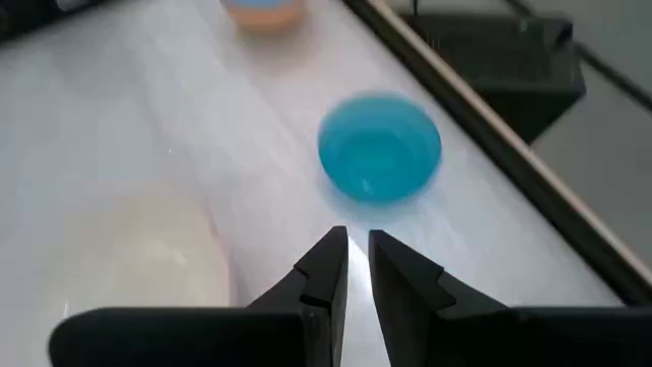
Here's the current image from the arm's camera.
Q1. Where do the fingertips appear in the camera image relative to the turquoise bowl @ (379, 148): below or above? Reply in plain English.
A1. The fingertips appear below the turquoise bowl @ (379, 148) in the camera image.

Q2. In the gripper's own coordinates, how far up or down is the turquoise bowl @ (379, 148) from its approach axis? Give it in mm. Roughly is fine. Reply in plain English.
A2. The gripper's vertical error to the turquoise bowl @ (379, 148), expressed in its own frame, is 34 millimetres down.

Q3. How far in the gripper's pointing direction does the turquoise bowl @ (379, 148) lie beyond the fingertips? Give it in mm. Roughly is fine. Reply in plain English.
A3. For the fingertips to be even with the turquoise bowl @ (379, 148), the arm must advance 258 millimetres.

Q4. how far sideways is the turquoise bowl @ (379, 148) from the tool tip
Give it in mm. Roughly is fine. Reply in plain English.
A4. Relative to the jaws, the side-to-side position of the turquoise bowl @ (379, 148) is 47 millimetres right.

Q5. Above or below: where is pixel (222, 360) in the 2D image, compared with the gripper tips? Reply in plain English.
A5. In the 2D image, pixel (222, 360) is below the gripper tips.

